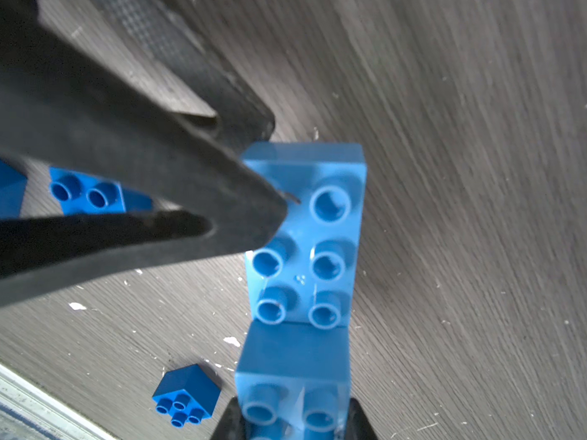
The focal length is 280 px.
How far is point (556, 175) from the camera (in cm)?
11.2
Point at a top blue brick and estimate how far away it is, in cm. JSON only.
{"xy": [300, 272], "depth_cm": 7.8}
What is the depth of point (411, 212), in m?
0.13
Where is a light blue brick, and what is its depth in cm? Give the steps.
Pixel: (291, 376)
Edge pixels: (242, 410), (347, 410)
Size in pixels = 347 − 242 = 105 px
True size ≈ 2.9 cm
Depth = focal length × true size ÷ size in pixels = 280 × 2.9 ÷ 105 = 7.7 cm
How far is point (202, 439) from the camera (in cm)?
25.1
